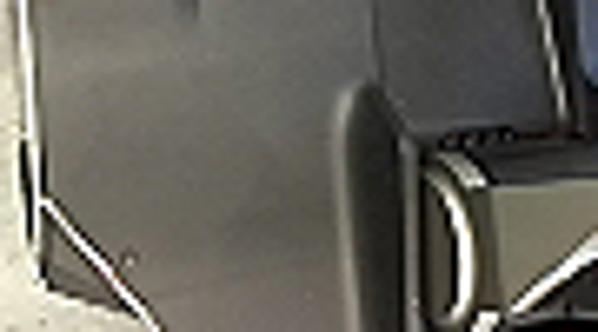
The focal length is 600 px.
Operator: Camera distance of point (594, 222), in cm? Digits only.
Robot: 30.2
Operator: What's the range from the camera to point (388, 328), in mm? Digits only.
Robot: 420
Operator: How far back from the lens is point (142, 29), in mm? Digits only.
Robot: 407
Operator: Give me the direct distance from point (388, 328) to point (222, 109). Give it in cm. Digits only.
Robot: 19.0
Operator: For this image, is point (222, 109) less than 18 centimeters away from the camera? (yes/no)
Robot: no
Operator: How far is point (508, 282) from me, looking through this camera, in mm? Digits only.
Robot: 357
